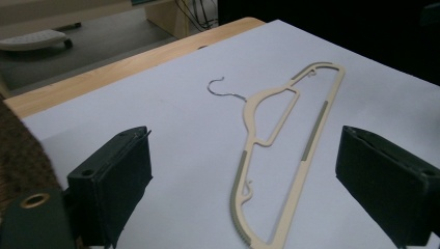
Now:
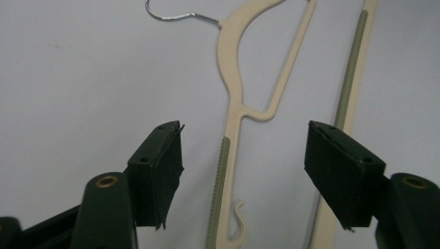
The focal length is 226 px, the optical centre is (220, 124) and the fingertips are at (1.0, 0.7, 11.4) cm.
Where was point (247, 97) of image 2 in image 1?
[258, 134]
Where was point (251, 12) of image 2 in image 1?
[264, 95]
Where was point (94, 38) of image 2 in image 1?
[180, 99]
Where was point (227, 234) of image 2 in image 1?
[242, 193]
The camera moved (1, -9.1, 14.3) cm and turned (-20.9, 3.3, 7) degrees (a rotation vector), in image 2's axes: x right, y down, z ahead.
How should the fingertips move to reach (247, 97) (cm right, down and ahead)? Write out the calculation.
In image 1: (258, 134)
Lens distortion: small
Without the rotation = (258, 134) rotated by (20.9, -3.3, -7) degrees = (242, 45)
Disparity in y = 45 - 97 = -52 px
Pixels from centre = 45 - 124 = -79 px
Depth = (focal length * move down - pixels from centre * move ahead) / disparity = (226 * (-9.1) - (-79) * 14.3) / (-52) = (-2056.6 - (-1129.7)) / (-52) = -926.9 / (-52) = 17.8 cm
Right of the camera = (x - centre x) * depth / focal length = (247 - 220) * 17.8 / 226 = 2.1 cm
Down from the camera = (y - centre y) * depth / focal length = (97 - 124) * 17.8 / 226 = -2.1 cm
Offset = (right, down, depth) - fingertips = (2.1, -2.1, 17.8) - (1.0, 0.7, 11.4) = (1.1, -2.8, 6.4) cm
Would the fingertips close on that exact spot? no
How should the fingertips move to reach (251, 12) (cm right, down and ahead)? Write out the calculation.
In image 1: (264, 95)
Lens distortion: small, but the point shifts too little to triangulate reliably
Depth ~ 21.6 cm
Right of the camera = (x - centre x) * depth / focal length = (251 - 220) * 21.6 / 226 = 3.0 cm
Down from the camera = (y - centre y) * depth / focal length = (12 - 124) * 21.6 / 226 = -10.7 cm
Offset = (right, down, depth) - fingertips = (3.0, -10.7, 21.6) - (1.0, 0.7, 11.4) = (2.0, -11.4, 10.2) cm
Would the fingertips close on that exact spot? no
